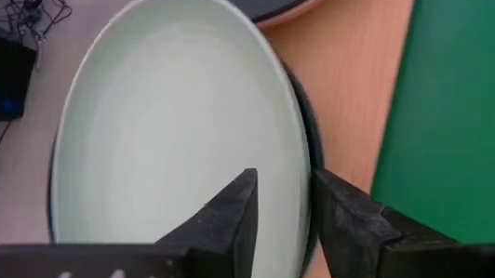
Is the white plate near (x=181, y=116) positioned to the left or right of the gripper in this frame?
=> Left
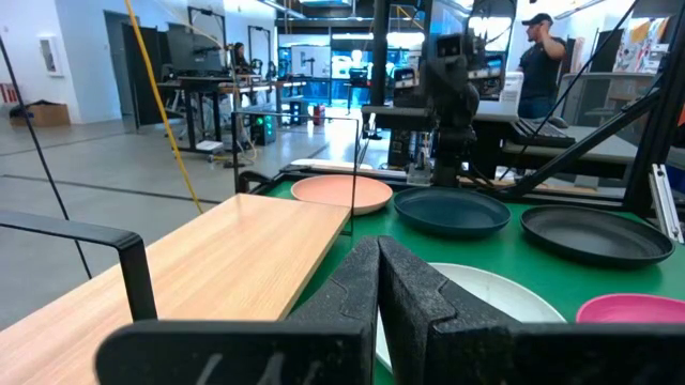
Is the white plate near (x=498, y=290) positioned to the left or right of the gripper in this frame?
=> Right
